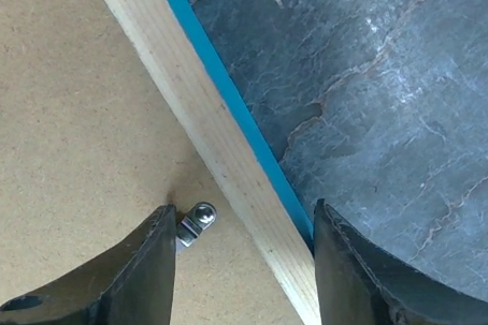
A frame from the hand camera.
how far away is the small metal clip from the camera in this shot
The camera is 155 mm from the small metal clip.
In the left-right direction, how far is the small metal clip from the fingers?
Something like 16 mm left.
